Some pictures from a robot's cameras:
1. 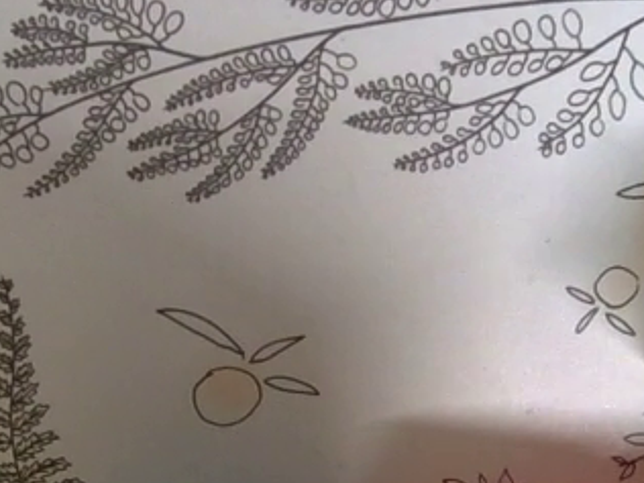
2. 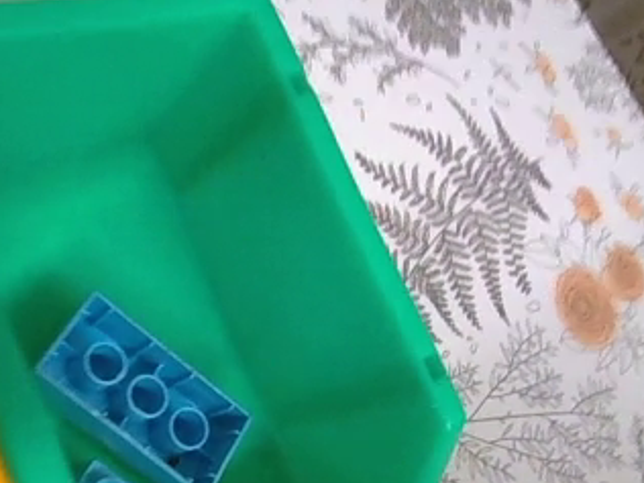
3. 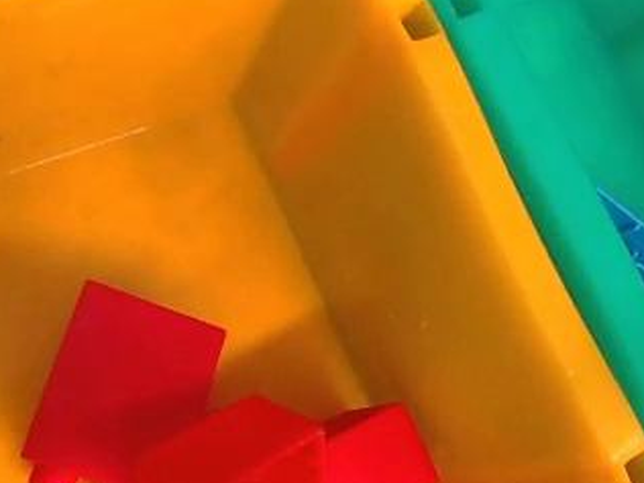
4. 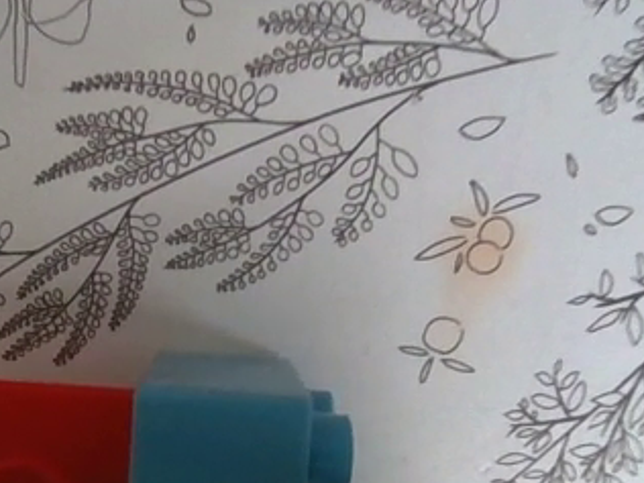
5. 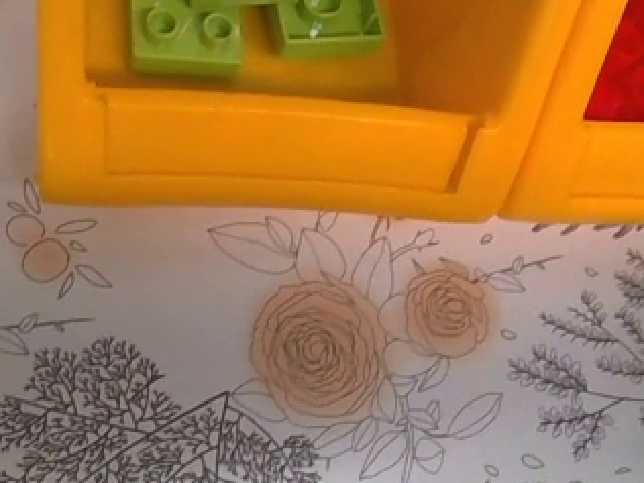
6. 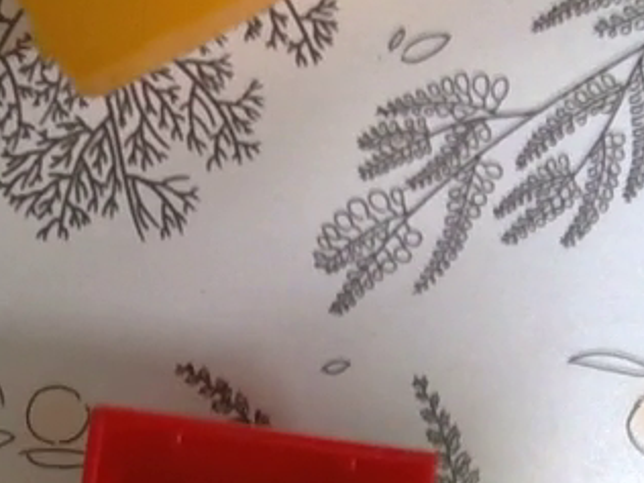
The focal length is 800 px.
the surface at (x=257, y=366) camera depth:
9 centimeters
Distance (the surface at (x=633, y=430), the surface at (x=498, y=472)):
2 centimeters
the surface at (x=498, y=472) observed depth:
10 centimeters
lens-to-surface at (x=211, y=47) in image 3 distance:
18 centimeters
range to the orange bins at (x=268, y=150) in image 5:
19 centimeters
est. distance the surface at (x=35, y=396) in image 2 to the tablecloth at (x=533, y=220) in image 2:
29 centimeters
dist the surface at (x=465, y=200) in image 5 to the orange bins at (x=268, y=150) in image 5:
5 centimeters
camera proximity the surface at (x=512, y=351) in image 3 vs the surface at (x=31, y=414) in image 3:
the surface at (x=512, y=351) in image 3
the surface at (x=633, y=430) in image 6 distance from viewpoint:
10 centimeters
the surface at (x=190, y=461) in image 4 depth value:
8 centimeters
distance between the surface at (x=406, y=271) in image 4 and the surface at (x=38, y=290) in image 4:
5 centimeters
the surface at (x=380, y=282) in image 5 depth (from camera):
23 centimeters
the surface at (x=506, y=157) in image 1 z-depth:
10 centimeters
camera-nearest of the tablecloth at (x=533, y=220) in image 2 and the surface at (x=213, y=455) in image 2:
the surface at (x=213, y=455) in image 2
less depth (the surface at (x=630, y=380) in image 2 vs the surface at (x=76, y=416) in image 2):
the surface at (x=76, y=416) in image 2
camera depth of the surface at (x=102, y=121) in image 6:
9 centimeters
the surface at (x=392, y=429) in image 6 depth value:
10 centimeters
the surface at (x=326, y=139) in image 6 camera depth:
10 centimeters
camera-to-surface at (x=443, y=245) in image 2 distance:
36 centimeters
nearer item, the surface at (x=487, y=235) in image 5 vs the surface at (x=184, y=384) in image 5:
the surface at (x=184, y=384) in image 5
